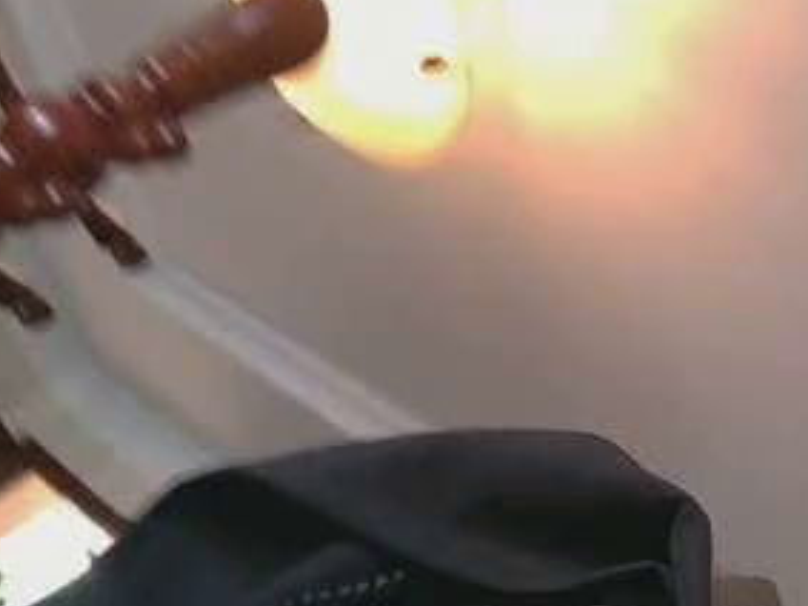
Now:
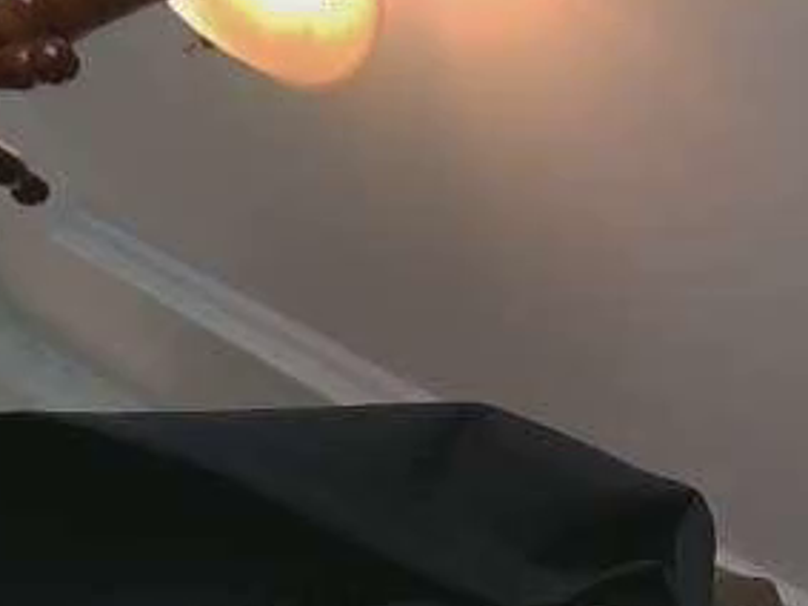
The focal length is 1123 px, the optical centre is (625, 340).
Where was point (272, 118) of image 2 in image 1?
[358, 189]
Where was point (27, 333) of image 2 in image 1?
[109, 380]
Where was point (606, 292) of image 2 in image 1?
[672, 375]
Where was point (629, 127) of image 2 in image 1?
[702, 215]
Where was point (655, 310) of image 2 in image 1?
[719, 394]
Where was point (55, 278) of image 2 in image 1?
[140, 330]
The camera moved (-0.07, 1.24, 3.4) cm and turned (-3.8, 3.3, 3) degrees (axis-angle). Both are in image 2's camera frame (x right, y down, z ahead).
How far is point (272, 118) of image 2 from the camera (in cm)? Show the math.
Same point in image 1: (358, 189)
Lens distortion: small
Without the rotation = (358, 189) rotated by (3.8, -3.3, -3) degrees = (276, 126)
Parallax in y = 126 − 118 = 8 px, too small to triangulate
Depth by eye ≈ 275.3 cm
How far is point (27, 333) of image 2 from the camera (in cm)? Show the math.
Same point in image 1: (109, 380)
Lens distortion: small
Without the rotation = (109, 380) rotated by (3.8, -3.3, -3) degrees = (30, 335)
Parallax in x = 30 − 27 = 3 px, too small to triangulate
Depth by eye ≈ 492.2 cm
